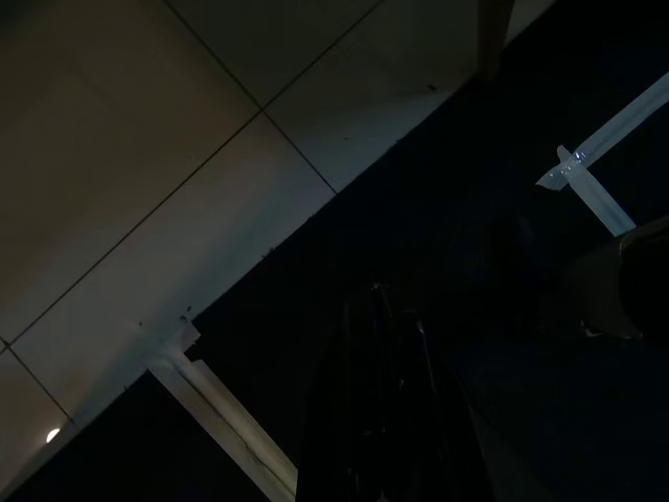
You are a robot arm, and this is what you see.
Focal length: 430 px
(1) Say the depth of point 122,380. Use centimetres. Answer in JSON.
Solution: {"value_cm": 61.2}
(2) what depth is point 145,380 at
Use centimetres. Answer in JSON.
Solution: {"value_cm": 61.4}
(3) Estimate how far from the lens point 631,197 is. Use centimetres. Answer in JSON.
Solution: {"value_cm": 58.7}
